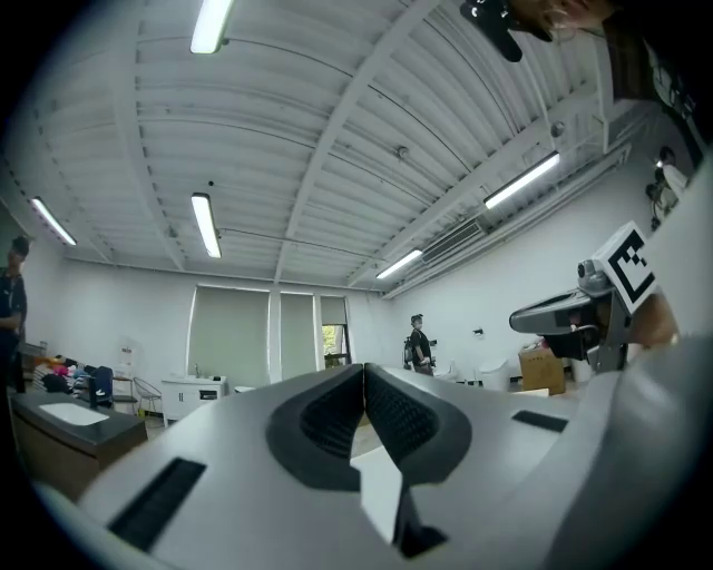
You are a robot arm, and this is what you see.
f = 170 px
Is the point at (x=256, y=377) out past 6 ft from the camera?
yes
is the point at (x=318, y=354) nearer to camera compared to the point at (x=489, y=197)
no
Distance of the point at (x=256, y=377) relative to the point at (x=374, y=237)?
10.6 ft
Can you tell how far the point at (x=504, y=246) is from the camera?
8.2 ft
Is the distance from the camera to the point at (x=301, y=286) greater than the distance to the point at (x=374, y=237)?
yes
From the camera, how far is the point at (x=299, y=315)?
11.1 ft
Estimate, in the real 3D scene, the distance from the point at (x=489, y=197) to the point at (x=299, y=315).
12.4 ft
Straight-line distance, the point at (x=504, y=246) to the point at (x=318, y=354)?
13.7 ft
